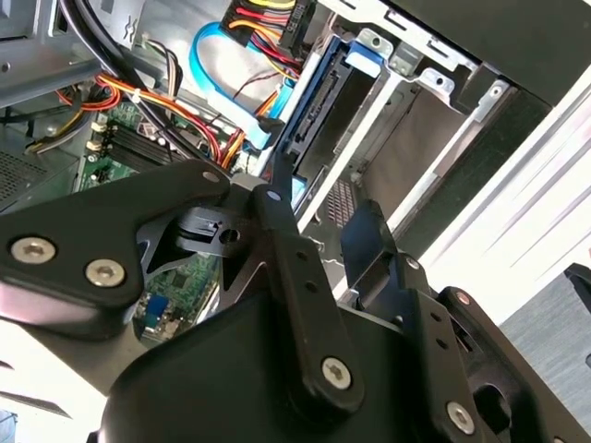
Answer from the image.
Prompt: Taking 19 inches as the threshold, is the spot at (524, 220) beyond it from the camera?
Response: No.

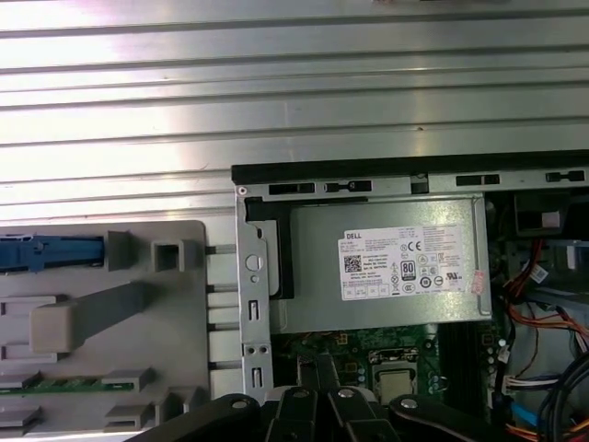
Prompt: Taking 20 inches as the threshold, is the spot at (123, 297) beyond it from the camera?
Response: No.

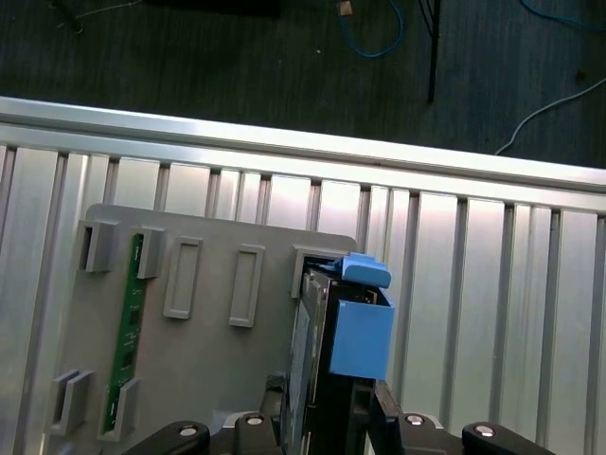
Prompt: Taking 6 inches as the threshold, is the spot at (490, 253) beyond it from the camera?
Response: Yes.

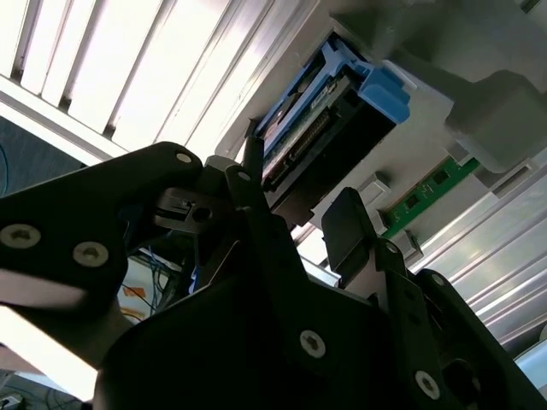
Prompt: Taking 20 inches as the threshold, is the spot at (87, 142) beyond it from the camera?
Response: No.

